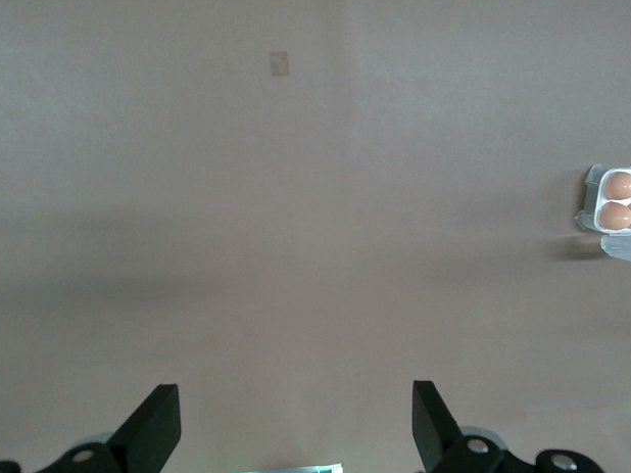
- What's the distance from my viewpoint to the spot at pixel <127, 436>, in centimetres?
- Approximately 12 cm.
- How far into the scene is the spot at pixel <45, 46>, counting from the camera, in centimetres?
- Approximately 49 cm.
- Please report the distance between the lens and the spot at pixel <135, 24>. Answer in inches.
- Approximately 19 in.
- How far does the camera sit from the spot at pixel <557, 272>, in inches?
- Approximately 25 in.
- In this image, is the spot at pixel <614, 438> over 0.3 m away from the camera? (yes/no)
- Yes.
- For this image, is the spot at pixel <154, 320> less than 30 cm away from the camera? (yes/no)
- No.
